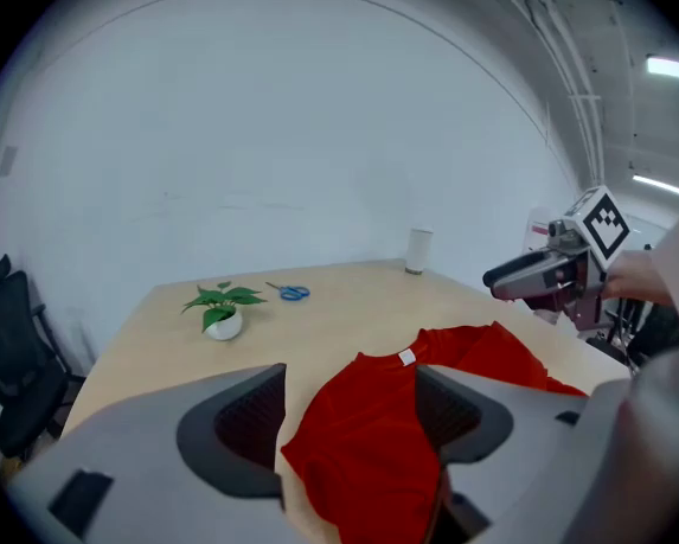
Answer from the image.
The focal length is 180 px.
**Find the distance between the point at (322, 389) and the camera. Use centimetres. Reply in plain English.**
The distance from the camera to the point at (322, 389) is 18.1 cm.

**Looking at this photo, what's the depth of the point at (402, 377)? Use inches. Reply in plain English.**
The estimated depth of the point at (402, 377) from the camera is 8.1 in.

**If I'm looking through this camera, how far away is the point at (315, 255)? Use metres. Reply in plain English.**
Looking through the camera, the point at (315, 255) is about 0.734 m away.

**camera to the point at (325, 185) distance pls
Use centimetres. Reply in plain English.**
From the viewpoint of this photo, the point at (325, 185) is 65.6 cm away.

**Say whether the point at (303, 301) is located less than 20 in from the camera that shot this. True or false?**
True

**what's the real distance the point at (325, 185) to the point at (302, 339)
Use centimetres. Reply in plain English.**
As the crow flies, the point at (325, 185) to the point at (302, 339) is 57.9 cm.

